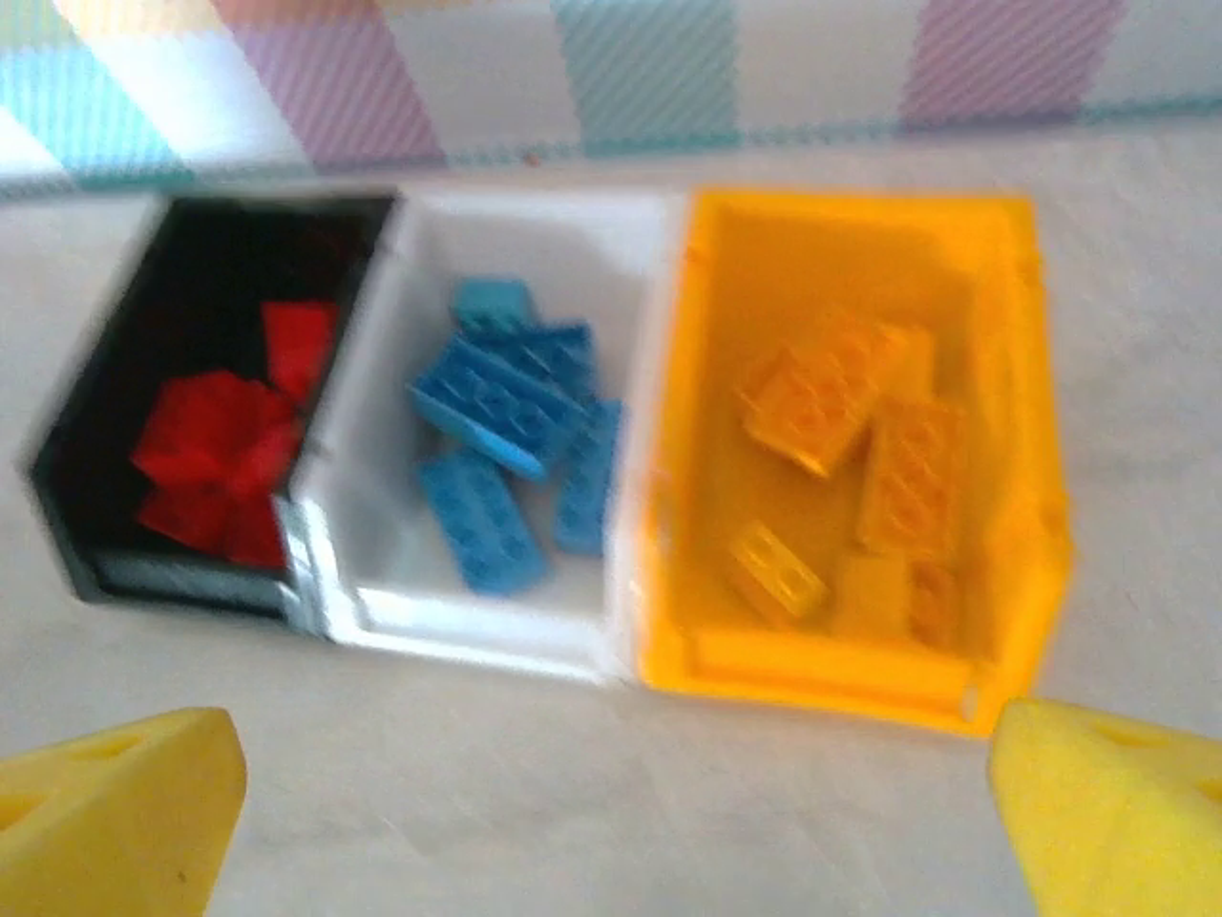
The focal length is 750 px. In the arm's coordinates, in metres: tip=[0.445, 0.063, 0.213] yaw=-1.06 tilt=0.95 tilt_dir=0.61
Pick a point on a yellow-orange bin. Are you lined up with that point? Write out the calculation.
Yellow-orange bin: at (841, 686)
Going straight down, the gripper lands at: (690, 814)
Offset right in the image ≈ 0.053 m
Offset up in the image ≈ 0.035 m
Image right, in the arm's axes = (cos(yaw), sin(yaw)) = (cos(-1.06), sin(-1.06)) = (0.489, -0.872)
Image up, in the arm's axes = (-sin(yaw), cos(yaw)) = (0.872, 0.489)
Move = offset right × image right + offset up × image up = 0.053 × (0.489, -0.872) + 0.035 × (0.872, 0.489) = (0.056, -0.029) m
Goal = tip + move = (0.445, 0.063) + (0.056, -0.029) = (0.501, 0.034) m
Distance to move = √(0.056² + (-0.029)²) = 0.063 m
Lined up (within 0.02 m)? 0.063 ≥ 0.02, so no
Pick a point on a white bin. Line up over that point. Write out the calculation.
White bin: at (478, 629)
Going straight down, the gripper lands at: (690, 814)
Offset right in the image ≈ -0.069 m
Offset up in the image ≈ 0.058 m
Image right, in the arm's axes = (cos(yaw), sin(yaw)) = (cos(-1.06), sin(-1.06)) = (0.489, -0.872)
Image up, in the arm's axes = (-sin(yaw), cos(yaw)) = (0.872, 0.489)
Move = offset right × image right + offset up × image up = -0.069 × (0.489, -0.872) + 0.058 × (0.872, 0.489) = (0.017, 0.089) m
Goal = tip + move = (0.445, 0.063) + (0.017, 0.089) = (0.462, 0.152) m
Distance to move = √(0.017² + 0.089²) = 0.091 m
Lined up to begin with (within 0.02 m)? 0.091 ≥ 0.02, so no
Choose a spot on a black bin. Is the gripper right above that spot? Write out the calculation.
Black bin: at (115, 411)
Going straight down, the gripper lands at: (690, 814)
Offset right in the image ≈ -0.230 m
Offset up in the image ≈ 0.154 m
Image right, in the arm's axes = (cos(yaw), sin(yaw)) = (cos(-1.06), sin(-1.06)) = (0.489, -0.872)
Image up, in the arm's axes = (-sin(yaw), cos(yaw)) = (0.872, 0.489)
Move = offset right × image right + offset up × image up = -0.230 × (0.489, -0.872) + 0.154 × (0.872, 0.489) = (0.022, 0.276) m
Goal = tip + move = (0.445, 0.063) + (0.022, 0.276) = (0.467, 0.339) m
Distance to move = √(0.022² + 0.276²) = 0.277 m
Lined up (within 0.02 m)? 0.277 ≥ 0.02, so no
